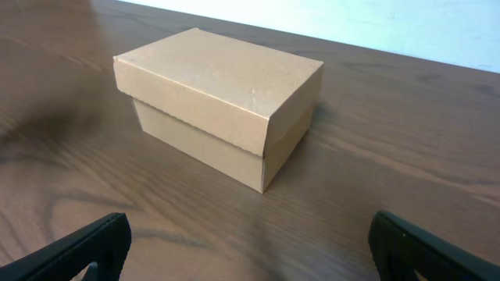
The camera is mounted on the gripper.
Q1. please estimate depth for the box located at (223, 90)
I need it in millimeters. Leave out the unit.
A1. 229

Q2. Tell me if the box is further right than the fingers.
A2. No.

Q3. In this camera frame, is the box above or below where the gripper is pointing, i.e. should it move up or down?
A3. up

